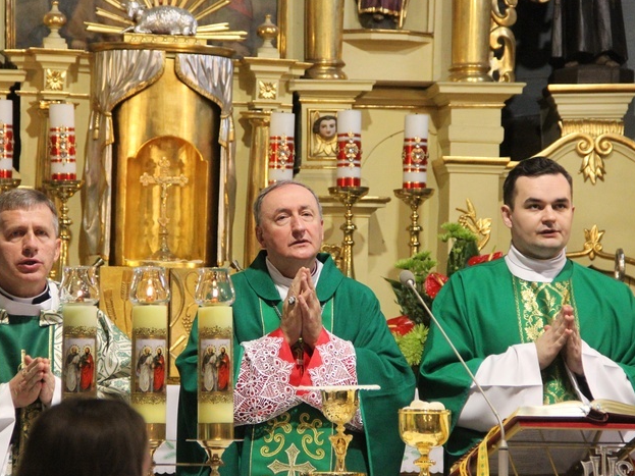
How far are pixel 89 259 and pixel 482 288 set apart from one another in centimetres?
506

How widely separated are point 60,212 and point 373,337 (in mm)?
5082

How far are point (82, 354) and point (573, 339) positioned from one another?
2.07 m

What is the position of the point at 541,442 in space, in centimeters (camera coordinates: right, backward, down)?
(62, -714, 56)

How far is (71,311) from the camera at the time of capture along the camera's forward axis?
6918 mm

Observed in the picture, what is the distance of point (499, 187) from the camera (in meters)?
14.8

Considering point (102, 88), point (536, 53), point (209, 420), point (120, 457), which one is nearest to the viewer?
point (120, 457)

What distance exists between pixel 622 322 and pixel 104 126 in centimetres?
521

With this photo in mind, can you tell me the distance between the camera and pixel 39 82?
14.4m

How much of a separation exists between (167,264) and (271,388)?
5.64m

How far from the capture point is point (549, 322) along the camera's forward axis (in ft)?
30.2

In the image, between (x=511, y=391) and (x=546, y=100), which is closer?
(x=511, y=391)

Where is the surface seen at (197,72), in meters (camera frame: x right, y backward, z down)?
(-0.64, -13.77, -0.88)

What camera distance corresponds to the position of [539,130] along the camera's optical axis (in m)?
16.0

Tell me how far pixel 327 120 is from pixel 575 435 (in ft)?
24.3

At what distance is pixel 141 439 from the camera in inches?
208

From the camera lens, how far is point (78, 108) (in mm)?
14520

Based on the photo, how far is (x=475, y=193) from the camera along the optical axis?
48.0ft

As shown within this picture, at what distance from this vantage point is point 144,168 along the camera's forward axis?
13.9 m

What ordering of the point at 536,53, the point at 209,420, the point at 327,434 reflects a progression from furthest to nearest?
1. the point at 536,53
2. the point at 327,434
3. the point at 209,420

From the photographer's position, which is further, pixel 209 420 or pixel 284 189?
pixel 284 189

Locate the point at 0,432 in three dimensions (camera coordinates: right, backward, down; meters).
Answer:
(-0.94, -7.65, 0.58)

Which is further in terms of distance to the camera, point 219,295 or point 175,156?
point 175,156
